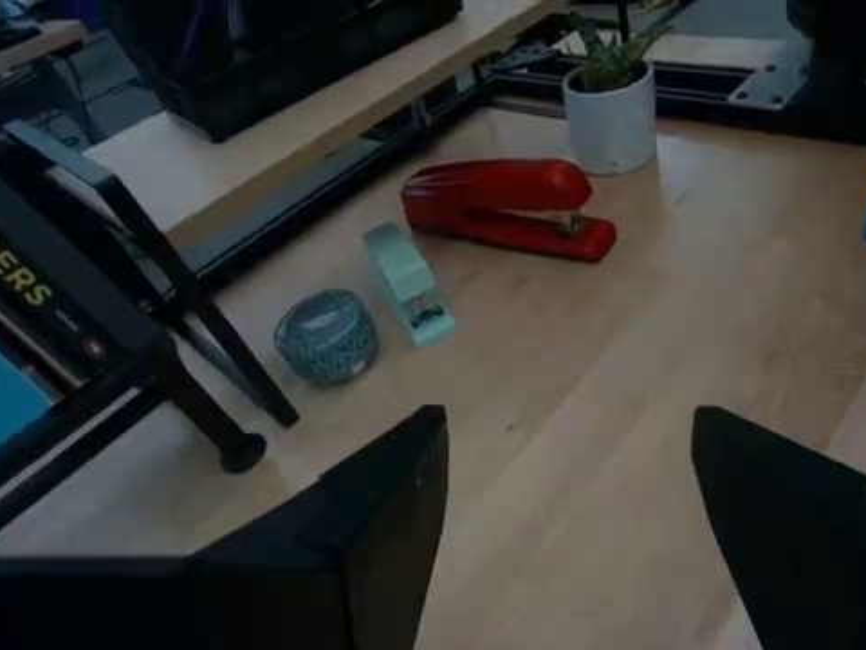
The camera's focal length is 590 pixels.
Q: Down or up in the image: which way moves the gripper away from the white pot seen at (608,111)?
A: Down.
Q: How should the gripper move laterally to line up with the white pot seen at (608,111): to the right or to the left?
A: Right.
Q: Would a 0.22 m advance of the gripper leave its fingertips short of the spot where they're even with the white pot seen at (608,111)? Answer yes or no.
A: Yes.
